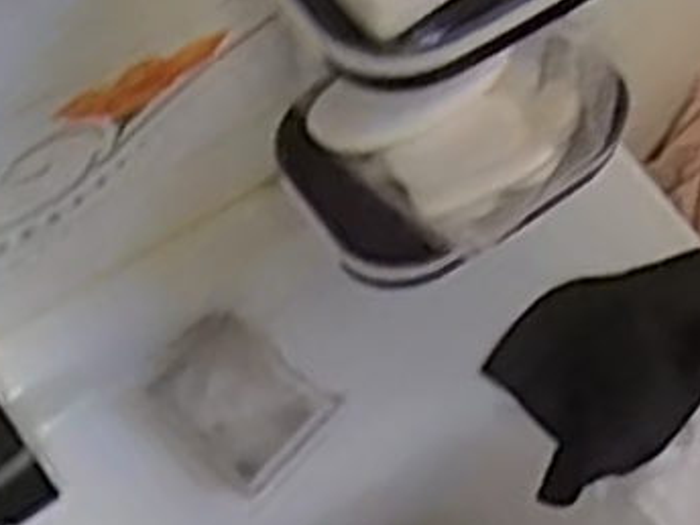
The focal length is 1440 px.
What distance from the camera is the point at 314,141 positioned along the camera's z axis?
535 millimetres

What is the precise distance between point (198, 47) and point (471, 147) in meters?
0.11

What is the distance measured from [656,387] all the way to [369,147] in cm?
15.7

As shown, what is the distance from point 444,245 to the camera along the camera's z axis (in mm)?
521

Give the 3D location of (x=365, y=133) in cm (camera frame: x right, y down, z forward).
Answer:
(0.6, -4.7, 52.8)

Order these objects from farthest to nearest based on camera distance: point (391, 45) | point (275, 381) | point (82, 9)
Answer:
point (275, 381) > point (82, 9) > point (391, 45)

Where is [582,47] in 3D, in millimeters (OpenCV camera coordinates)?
(90, -83, 550)

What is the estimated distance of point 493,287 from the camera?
2.060ft

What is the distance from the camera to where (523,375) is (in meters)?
0.62

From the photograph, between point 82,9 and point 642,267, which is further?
point 642,267

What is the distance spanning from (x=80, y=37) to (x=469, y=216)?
15.4 cm

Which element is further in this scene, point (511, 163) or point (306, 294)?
point (306, 294)

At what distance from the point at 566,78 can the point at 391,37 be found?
6.21 inches

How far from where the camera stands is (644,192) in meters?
0.66

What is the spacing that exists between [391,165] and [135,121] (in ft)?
0.32

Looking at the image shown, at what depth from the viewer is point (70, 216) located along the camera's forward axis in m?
0.57

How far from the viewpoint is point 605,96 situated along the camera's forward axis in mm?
546

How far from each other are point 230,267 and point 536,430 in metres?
0.15

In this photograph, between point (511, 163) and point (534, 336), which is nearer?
point (511, 163)

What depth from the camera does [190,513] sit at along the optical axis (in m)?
0.70

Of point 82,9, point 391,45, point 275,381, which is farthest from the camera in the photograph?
point 275,381

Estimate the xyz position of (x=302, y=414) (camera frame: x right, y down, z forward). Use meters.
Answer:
(-0.020, 0.063, 0.607)

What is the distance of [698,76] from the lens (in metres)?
0.84
